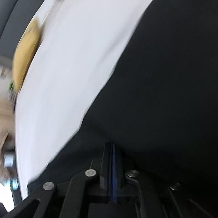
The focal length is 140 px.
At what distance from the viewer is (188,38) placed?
0.09 m

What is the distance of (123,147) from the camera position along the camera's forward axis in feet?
0.39

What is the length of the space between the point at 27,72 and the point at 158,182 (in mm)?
904

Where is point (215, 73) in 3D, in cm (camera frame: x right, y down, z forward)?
(7.4, -2.5, 7.5)

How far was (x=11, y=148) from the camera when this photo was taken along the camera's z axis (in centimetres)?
119.7

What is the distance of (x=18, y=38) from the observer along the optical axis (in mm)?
1257

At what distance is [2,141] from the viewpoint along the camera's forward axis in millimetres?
1067

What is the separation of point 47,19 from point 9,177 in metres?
1.41

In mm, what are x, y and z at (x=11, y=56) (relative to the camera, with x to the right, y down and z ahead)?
(-1232, -659, 1358)

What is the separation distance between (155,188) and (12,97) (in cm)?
216.0

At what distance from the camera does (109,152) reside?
108mm

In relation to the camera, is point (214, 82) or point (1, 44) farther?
point (1, 44)

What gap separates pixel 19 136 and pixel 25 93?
0.22 m

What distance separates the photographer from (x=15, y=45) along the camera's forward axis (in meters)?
1.30

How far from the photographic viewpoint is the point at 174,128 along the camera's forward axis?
0.10 metres

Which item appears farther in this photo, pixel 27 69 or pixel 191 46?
pixel 27 69
